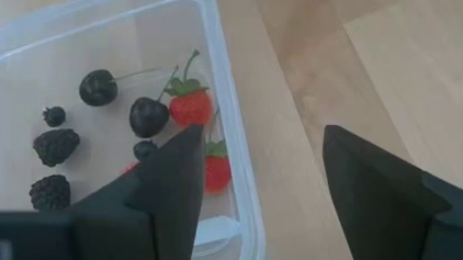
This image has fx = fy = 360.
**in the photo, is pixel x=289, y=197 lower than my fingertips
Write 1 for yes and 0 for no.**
1

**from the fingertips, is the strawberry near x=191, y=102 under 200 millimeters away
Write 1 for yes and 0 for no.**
1

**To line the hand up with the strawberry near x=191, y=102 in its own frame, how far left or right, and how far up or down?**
34 millimeters left, 26 millimeters down

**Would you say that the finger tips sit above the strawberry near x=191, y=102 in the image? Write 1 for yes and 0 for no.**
0

